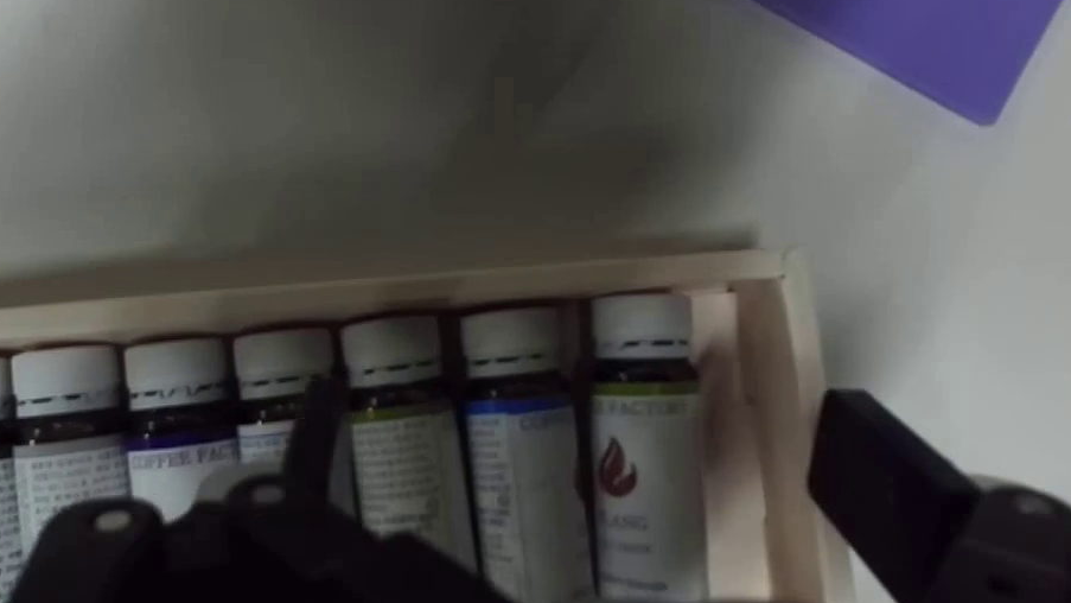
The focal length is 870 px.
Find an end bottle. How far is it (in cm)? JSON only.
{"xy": [646, 470], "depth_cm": 18.4}
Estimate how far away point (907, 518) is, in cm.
13.0
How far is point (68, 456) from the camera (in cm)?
18.4
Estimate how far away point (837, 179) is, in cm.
21.6
